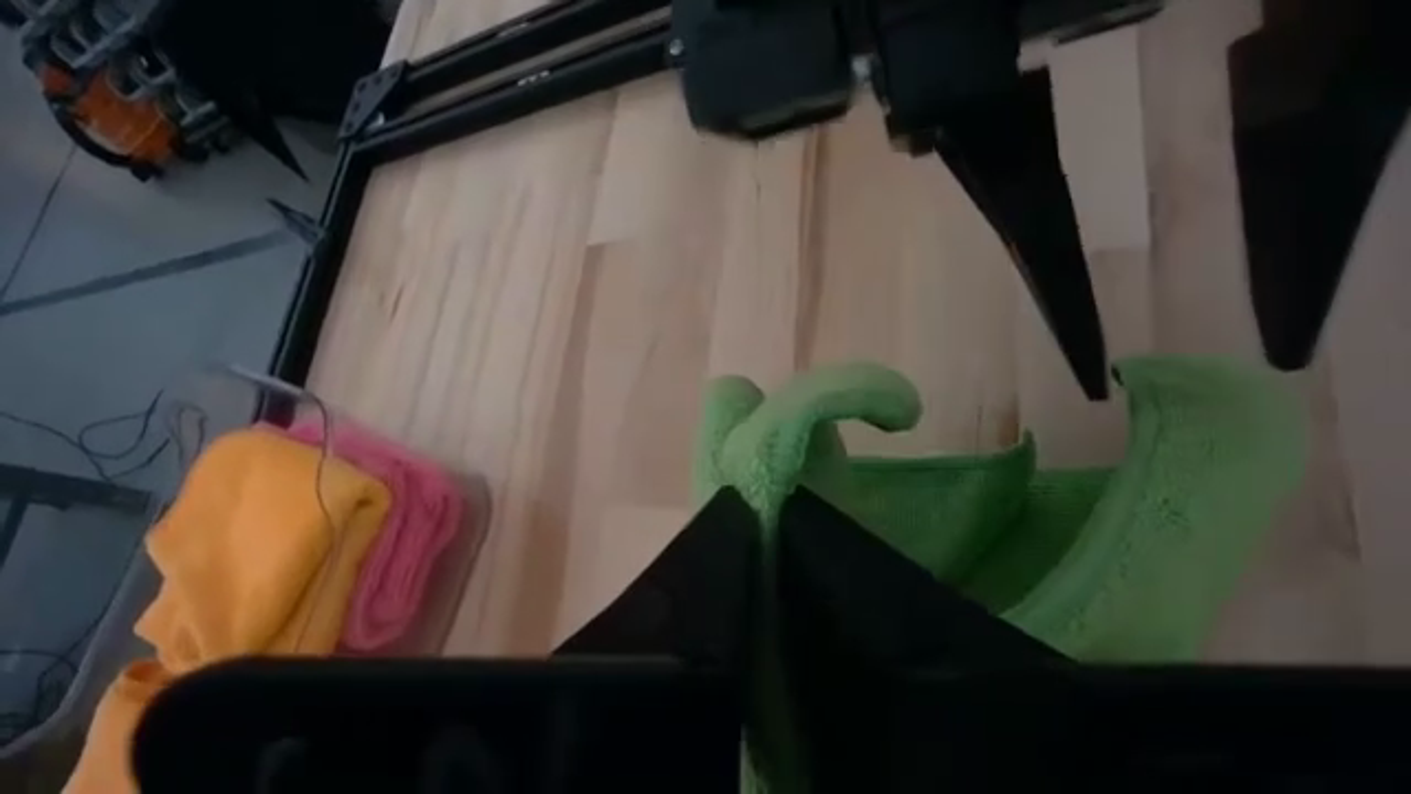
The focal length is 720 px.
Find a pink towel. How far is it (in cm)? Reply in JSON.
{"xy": [428, 503], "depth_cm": 35.6}
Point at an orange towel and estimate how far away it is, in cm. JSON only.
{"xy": [256, 563], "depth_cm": 31.6}
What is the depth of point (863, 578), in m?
0.074
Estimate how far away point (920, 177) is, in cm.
32.3
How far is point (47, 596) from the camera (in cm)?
223.8
